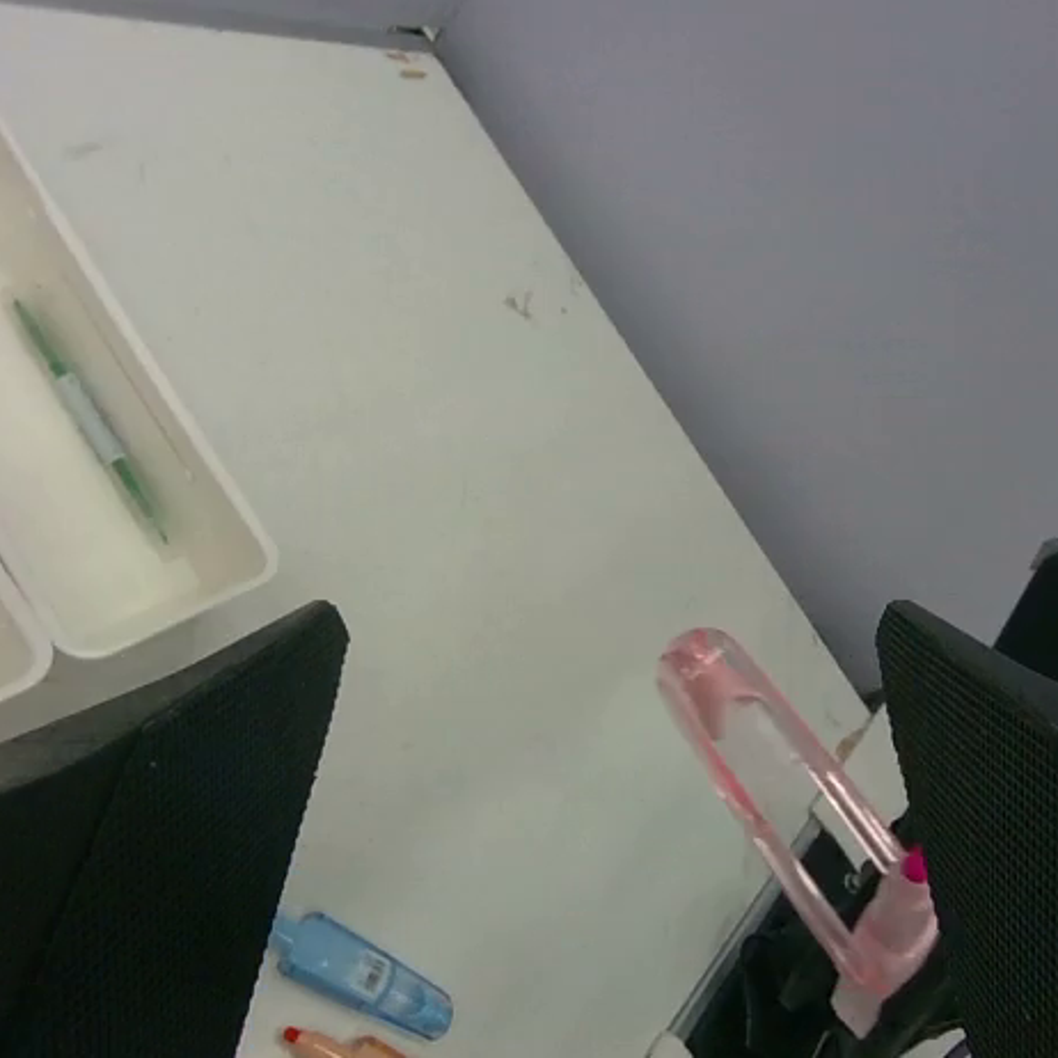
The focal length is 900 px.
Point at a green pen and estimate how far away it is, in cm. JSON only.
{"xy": [72, 392], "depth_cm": 42.2}
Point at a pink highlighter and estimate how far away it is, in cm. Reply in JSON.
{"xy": [891, 930], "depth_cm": 18.5}
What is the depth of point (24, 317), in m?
0.42
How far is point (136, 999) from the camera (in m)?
0.09
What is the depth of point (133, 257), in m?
0.49
